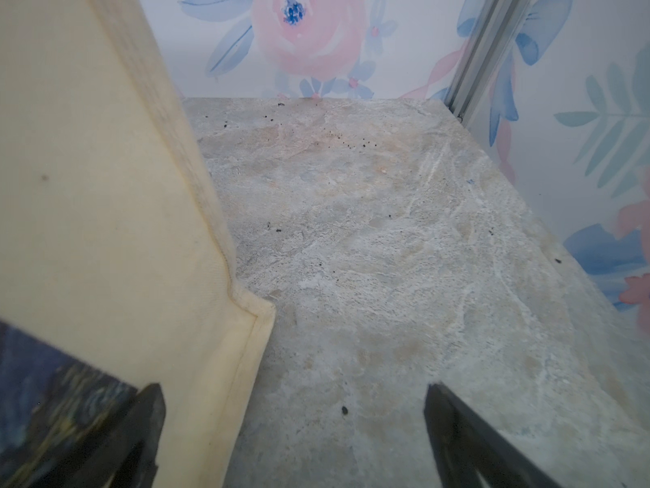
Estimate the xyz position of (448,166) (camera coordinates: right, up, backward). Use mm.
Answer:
(134, 80, -316)

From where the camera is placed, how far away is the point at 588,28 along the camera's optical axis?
282 mm

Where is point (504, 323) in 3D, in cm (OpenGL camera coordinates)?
(12.5, -5.2, -20.4)

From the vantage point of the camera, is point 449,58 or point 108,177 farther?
point 449,58

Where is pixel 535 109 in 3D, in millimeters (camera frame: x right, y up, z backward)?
(241, 145, -339)

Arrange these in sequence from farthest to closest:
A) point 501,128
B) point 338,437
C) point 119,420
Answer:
1. point 501,128
2. point 338,437
3. point 119,420

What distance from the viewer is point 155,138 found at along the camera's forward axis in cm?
8.5

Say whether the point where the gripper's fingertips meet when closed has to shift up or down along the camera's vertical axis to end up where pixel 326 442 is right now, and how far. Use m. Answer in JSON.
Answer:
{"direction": "down", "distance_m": 0.047}

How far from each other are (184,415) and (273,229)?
140mm

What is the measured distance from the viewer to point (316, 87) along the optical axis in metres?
0.40

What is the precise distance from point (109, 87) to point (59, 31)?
13 millimetres

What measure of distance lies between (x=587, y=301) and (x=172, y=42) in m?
0.49

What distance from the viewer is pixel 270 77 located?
14.91 inches

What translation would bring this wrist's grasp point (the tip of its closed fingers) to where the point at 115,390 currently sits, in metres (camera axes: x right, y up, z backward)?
(-0.056, 0.009, 0.017)

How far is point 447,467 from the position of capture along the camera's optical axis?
8.7 cm

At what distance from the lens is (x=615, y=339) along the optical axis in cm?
20.8

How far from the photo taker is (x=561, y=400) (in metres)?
0.18

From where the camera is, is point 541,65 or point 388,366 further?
point 541,65

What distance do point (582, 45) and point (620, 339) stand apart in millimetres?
256

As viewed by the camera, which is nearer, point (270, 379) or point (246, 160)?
point (270, 379)

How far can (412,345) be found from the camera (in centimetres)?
18.4

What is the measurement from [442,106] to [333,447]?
16.50 inches

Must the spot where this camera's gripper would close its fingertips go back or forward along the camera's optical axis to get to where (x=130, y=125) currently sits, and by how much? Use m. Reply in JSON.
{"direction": "back", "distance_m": 0.020}

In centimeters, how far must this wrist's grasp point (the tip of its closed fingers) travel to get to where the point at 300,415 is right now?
6.8

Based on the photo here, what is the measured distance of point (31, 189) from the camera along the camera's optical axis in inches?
2.15

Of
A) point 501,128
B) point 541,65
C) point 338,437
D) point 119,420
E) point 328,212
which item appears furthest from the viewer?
point 501,128

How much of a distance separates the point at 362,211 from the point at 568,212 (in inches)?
9.03
